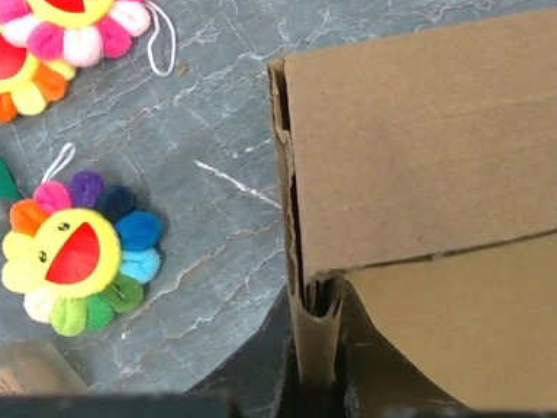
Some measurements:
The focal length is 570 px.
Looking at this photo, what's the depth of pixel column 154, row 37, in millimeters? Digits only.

278

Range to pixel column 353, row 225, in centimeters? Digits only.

8.1

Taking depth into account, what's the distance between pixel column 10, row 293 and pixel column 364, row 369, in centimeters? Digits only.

24.2

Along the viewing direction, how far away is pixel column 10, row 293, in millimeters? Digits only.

283

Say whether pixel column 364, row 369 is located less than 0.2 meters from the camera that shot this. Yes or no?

yes

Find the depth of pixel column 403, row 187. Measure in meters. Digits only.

0.084

